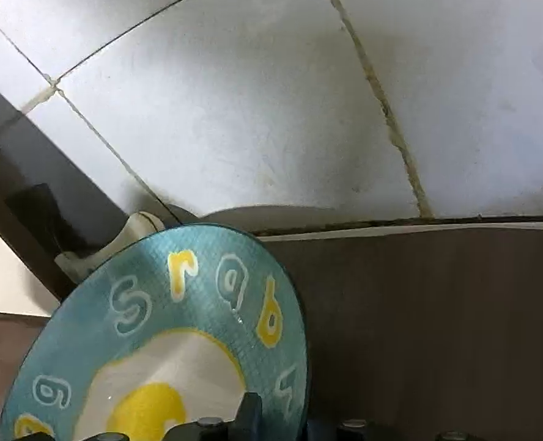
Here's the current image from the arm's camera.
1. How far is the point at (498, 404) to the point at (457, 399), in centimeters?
1.5 centimeters or so.
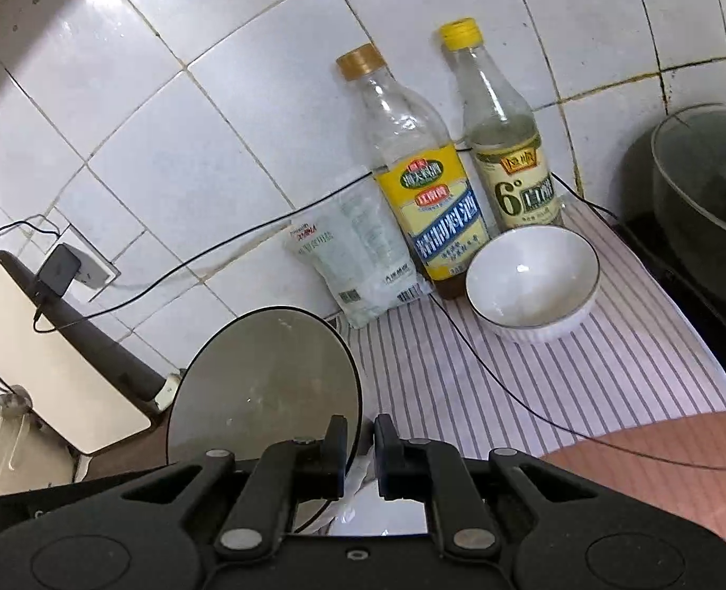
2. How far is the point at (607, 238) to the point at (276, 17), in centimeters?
38.3 centimeters or so.
